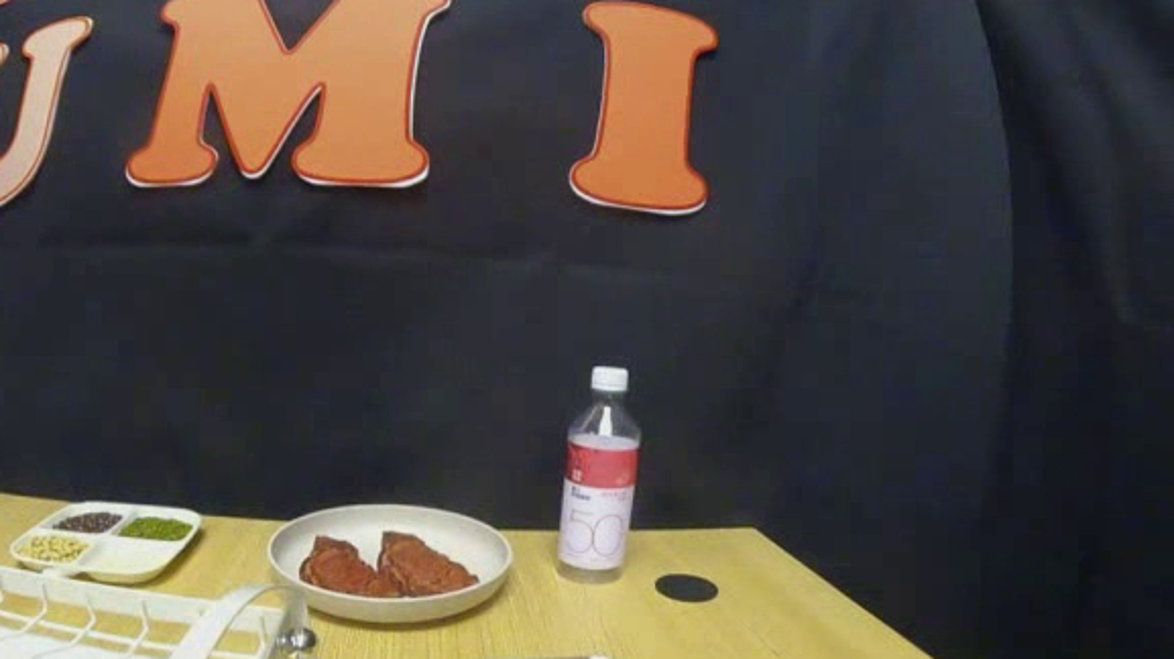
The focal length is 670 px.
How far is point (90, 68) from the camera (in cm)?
55.6
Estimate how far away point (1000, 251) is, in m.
0.640
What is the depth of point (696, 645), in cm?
39.7
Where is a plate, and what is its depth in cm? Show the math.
Location: (353, 523)
Opposite edges: (271, 564), (509, 564)
Size in pixels = 509 - 271 = 238 px
Physical size ≈ 18.3 cm
Distance from the camera = focal length * physical size / size in pixels = 670 * 18.3 / 238 = 51.5 cm
